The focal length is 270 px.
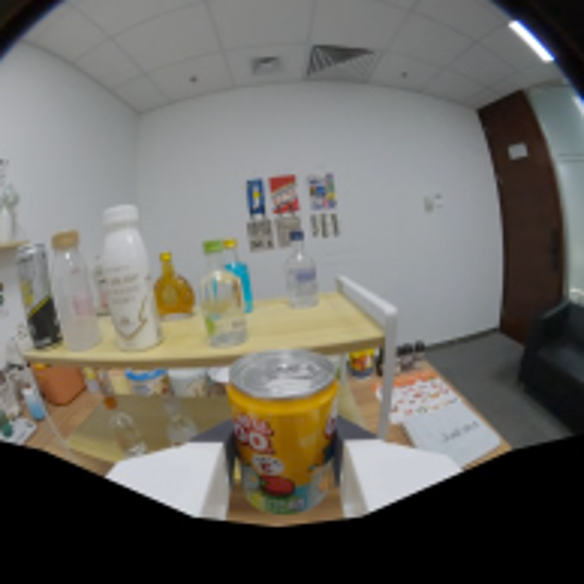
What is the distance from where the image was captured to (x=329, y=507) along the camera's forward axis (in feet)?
1.052

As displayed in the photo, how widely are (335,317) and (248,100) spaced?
224.9 centimetres

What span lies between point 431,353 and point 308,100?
254.3 cm

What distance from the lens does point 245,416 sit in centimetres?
9.3

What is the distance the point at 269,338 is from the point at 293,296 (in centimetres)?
10.3

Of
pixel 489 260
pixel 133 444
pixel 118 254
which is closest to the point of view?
pixel 118 254

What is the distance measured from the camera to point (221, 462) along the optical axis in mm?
85

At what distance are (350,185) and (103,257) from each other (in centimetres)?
203.5

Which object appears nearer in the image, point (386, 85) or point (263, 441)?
point (263, 441)

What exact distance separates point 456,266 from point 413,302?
22.62 inches

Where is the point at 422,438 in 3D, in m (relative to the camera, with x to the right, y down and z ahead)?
(0.268, 0.292, 0.420)

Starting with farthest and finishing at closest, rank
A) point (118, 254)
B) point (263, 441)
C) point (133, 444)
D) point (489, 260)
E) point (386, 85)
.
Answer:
point (489, 260) → point (386, 85) → point (133, 444) → point (118, 254) → point (263, 441)

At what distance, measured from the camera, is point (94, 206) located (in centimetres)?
128.2

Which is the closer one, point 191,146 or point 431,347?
point 191,146

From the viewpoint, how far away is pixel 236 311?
228mm

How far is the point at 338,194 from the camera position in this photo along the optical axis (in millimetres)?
1962

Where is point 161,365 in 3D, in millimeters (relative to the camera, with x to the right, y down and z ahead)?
(-119, 68, 213)

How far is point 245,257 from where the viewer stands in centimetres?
201.7

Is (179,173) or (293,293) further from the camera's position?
(179,173)

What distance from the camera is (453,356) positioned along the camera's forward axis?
6.802 feet

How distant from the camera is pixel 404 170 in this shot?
1.943 meters

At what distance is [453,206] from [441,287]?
30.51 inches

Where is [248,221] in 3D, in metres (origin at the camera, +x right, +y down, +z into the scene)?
(-0.334, -0.549, 1.967)
